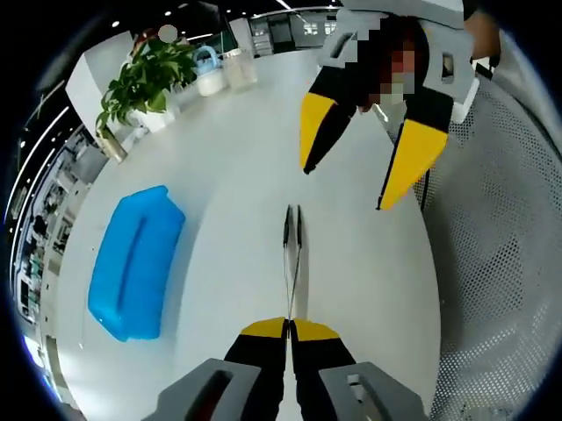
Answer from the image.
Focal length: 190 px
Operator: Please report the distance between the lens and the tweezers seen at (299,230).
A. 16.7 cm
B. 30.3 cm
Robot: A. 16.7 cm
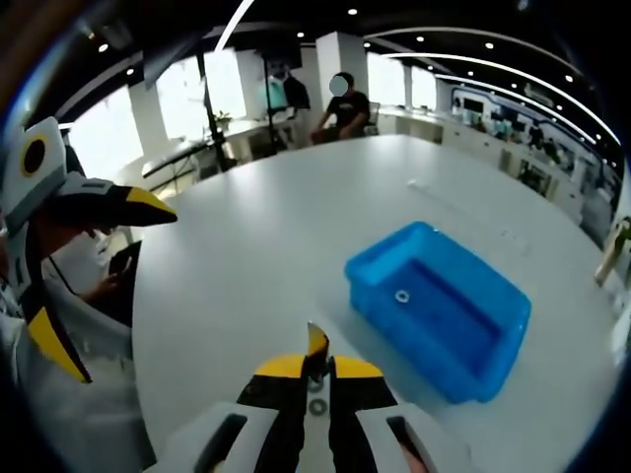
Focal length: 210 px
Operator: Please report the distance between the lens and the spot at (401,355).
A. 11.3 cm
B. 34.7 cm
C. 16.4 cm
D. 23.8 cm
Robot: C. 16.4 cm
